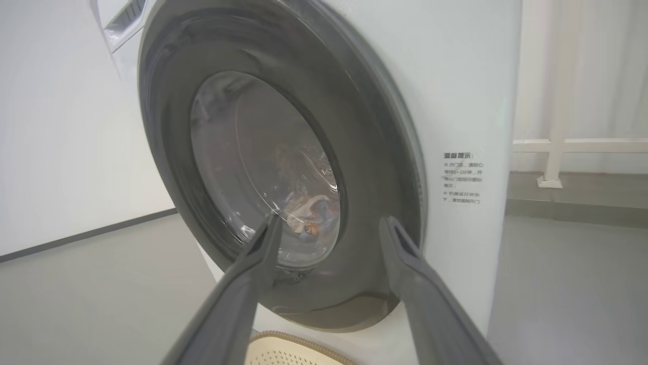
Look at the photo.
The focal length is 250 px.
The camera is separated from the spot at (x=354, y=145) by 0.24 m.
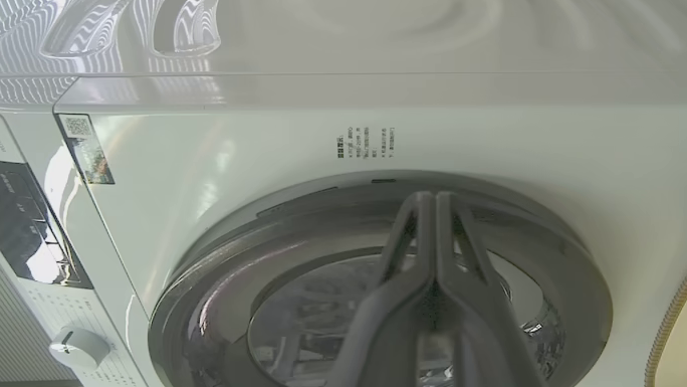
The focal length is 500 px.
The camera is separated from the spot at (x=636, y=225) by 0.45 m.
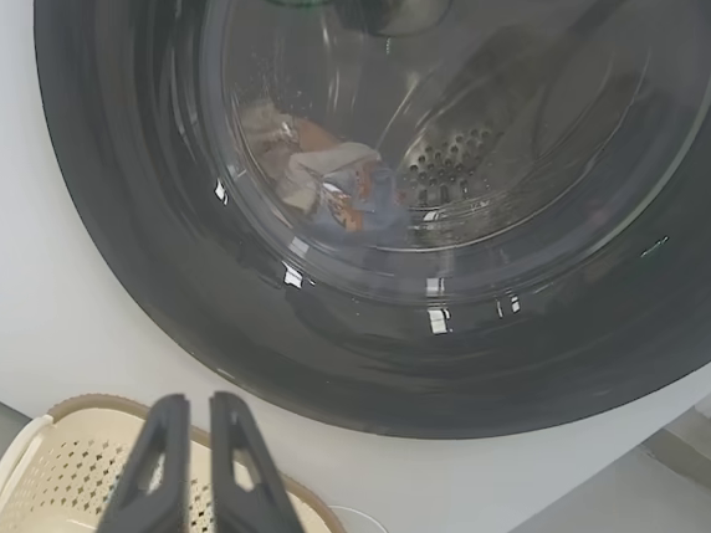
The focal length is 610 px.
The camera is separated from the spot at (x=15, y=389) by 0.54 m.
